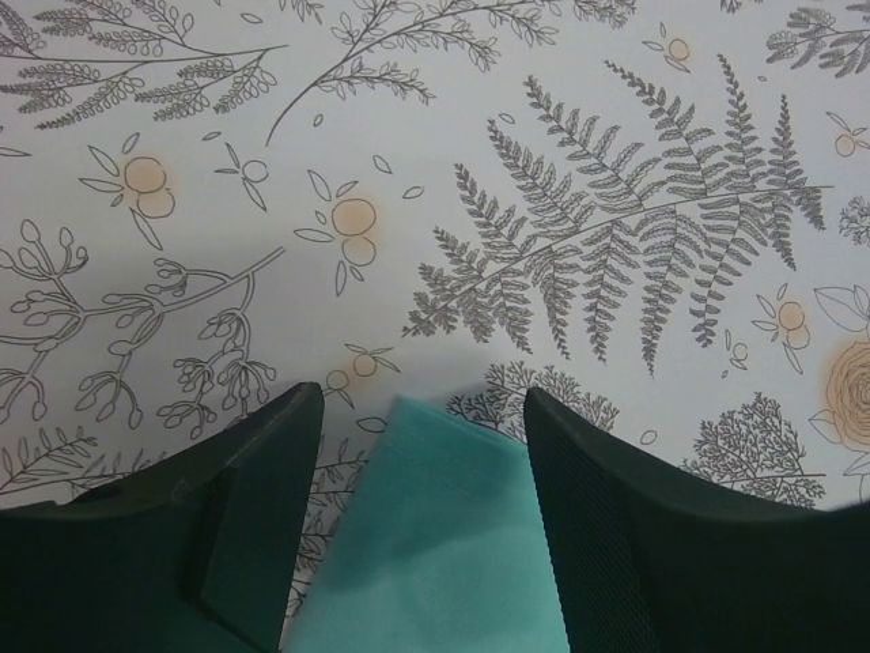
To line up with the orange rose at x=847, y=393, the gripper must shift right.
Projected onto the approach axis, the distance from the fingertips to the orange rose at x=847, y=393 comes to 2 centimetres.
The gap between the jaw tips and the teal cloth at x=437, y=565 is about 5 centimetres.
